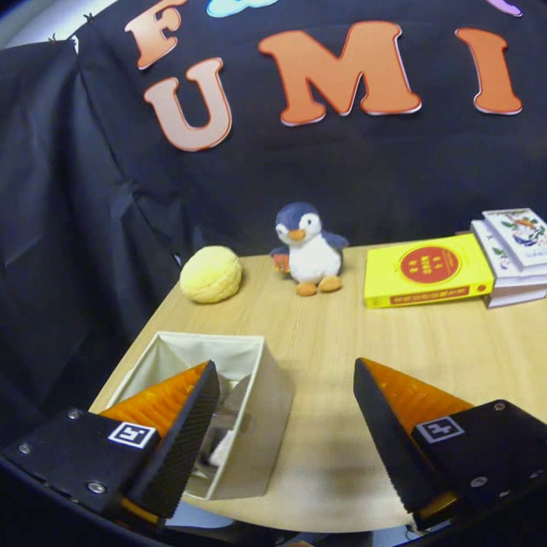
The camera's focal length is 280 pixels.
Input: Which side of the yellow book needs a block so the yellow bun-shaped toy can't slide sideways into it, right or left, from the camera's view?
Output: left
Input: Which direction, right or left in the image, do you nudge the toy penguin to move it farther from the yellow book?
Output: left
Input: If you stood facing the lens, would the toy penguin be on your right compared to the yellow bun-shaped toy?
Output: no
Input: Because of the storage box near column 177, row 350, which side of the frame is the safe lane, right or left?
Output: right
